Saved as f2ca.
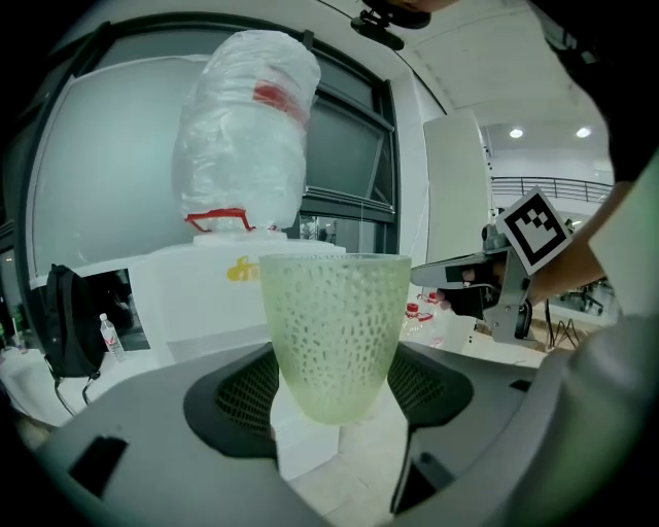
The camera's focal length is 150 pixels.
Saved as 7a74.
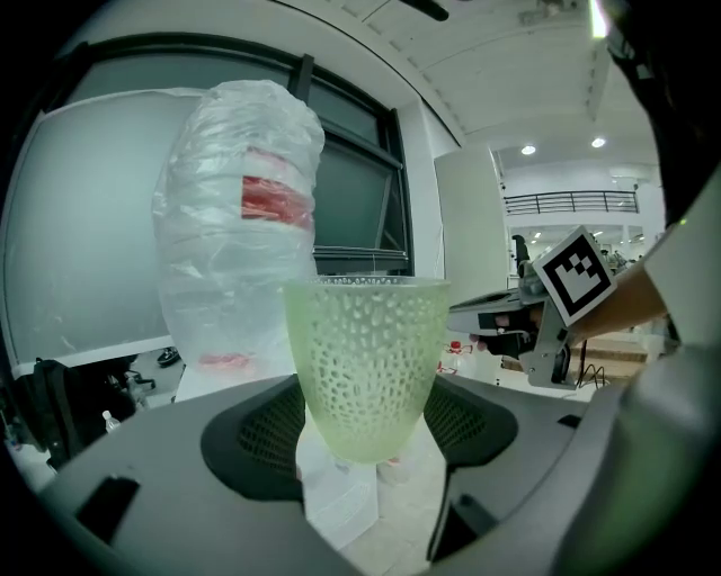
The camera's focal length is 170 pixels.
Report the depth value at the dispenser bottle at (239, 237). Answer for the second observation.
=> 154 millimeters
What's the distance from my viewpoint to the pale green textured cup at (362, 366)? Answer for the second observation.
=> 56 millimeters
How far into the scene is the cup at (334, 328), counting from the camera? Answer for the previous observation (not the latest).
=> 55 millimeters
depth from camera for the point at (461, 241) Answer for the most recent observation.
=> 1040 millimeters
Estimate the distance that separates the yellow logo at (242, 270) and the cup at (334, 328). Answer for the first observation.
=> 149 millimeters
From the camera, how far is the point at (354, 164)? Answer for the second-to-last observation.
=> 1101 millimeters
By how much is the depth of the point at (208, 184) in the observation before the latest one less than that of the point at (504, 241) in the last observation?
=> 683 millimeters
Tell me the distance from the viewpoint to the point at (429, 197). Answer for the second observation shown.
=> 1147 millimeters
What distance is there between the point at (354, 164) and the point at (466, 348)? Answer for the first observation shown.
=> 1615 millimeters
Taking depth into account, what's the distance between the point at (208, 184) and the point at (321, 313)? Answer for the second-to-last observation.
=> 217 millimeters
